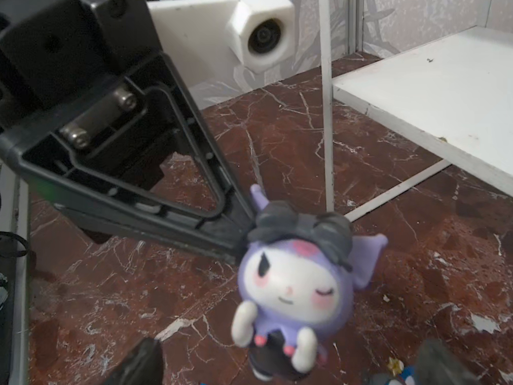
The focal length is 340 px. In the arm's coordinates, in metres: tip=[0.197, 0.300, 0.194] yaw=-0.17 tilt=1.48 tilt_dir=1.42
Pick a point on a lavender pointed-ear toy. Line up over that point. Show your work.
Lavender pointed-ear toy: pixel (304, 268)
Going straight down, the gripper lands at: (281, 357)
Error right in the picture: about 0.008 m
Error up in the picture: about 0.013 m
Picture right, in the arm's axes = (cos(yaw), sin(yaw)) = (cos(-0.17), sin(-0.17)) = (0.986, -0.169)
Picture up, in the arm's axes = (-sin(yaw), cos(yaw)) = (0.169, 0.986)
Move = error right * picture right + error up * picture up = 0.008 * (0.986, -0.169) + 0.013 * (0.169, 0.986) = (0.010, 0.011) m
New position = tip + move = (0.197, 0.300) + (0.010, 0.011) = (0.207, 0.311) m
Length of the move = sqrt(0.010^2 + 0.011^2) = 0.015 m
Already lined up (within 0.02 m)? 0.015 < 0.02, so yes
